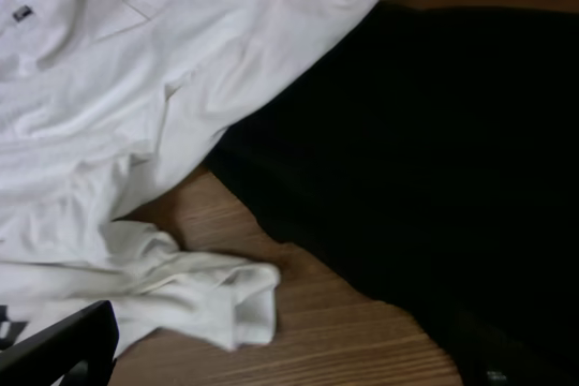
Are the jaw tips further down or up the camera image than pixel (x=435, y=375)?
up

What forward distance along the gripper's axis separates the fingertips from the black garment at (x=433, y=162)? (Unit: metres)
0.167

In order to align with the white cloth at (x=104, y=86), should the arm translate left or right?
left

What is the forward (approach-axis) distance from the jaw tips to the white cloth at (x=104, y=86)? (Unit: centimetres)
25.2

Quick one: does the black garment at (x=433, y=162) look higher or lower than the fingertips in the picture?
higher

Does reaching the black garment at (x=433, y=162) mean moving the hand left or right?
right

